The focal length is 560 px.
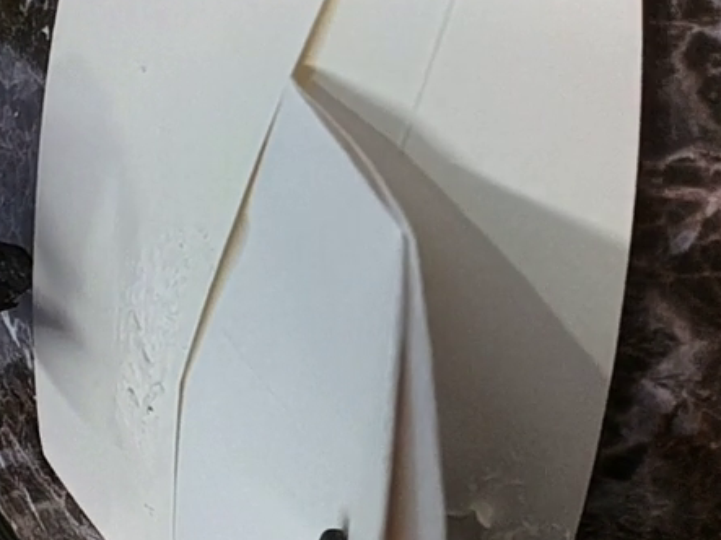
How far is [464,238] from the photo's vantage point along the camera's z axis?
73mm

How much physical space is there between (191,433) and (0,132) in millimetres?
131

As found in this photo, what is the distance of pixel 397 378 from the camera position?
7.7cm

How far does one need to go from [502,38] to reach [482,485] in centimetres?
6.3

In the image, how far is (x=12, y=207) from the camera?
0.169 metres

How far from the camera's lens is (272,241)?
0.092 metres

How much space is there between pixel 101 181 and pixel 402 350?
8.9 centimetres

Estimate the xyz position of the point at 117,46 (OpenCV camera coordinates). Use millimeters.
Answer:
(-55, -51, 111)

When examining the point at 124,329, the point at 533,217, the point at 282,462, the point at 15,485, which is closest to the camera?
the point at 533,217

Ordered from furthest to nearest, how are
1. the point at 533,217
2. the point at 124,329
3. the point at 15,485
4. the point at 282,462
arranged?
the point at 15,485 > the point at 124,329 > the point at 282,462 > the point at 533,217

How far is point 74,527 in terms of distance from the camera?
0.682 ft

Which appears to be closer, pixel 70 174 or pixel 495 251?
pixel 495 251

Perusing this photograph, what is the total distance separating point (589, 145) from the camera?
6.1 centimetres

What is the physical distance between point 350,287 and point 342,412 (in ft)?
0.071

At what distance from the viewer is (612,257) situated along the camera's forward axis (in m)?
0.062

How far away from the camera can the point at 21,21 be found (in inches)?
5.64

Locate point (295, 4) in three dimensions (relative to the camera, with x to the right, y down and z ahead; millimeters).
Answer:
(-10, -42, 81)

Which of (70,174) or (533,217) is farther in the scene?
(70,174)

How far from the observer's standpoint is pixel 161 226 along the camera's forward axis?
0.112 metres

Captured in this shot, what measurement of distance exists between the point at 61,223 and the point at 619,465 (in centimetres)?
14.8

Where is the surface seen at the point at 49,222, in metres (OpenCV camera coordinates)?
(-0.092, -0.014, 0.148)

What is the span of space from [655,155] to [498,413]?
0.132ft
